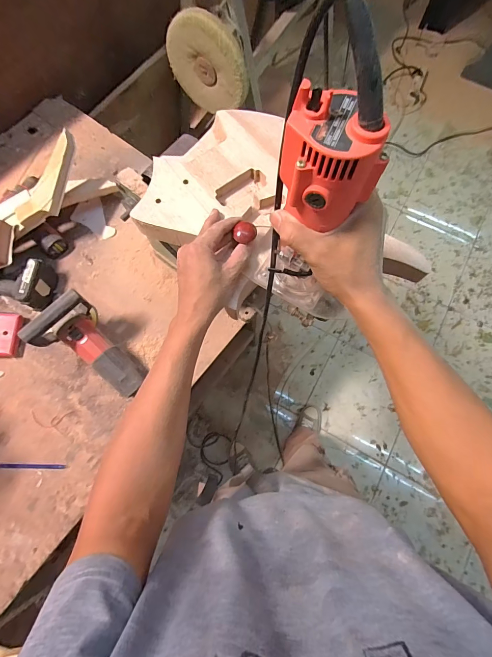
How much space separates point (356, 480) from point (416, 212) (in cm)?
133.8

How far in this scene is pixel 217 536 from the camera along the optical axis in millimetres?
344

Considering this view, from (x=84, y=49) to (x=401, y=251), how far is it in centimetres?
115.3

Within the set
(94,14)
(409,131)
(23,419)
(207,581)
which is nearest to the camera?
(207,581)

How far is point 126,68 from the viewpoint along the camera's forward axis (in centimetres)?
111.2

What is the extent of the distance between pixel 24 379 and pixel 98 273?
29.0 cm

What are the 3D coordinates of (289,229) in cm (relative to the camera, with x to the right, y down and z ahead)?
(4.0, -9.1, 29.0)

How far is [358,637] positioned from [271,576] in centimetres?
10.3

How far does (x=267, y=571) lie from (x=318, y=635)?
0.083m

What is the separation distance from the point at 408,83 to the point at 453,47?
45.3 centimetres

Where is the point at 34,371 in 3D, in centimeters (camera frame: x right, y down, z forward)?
(-47.1, 9.7, 71.0)

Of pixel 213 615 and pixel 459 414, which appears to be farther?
pixel 459 414

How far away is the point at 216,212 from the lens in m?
0.450

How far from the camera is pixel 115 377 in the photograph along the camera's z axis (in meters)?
0.654

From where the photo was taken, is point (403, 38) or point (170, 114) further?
point (403, 38)

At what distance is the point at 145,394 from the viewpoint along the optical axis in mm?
352

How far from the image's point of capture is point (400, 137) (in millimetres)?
1831

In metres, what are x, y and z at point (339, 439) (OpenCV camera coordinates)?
(0.397, 0.472, 1.328)

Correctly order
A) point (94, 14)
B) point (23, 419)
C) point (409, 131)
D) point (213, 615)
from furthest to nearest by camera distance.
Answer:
point (409, 131) > point (94, 14) > point (23, 419) > point (213, 615)

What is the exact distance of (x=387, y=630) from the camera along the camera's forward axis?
0.203 m

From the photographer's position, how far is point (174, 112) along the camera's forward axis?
122.5 centimetres

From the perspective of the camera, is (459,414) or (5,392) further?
(5,392)

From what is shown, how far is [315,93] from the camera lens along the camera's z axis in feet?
0.719
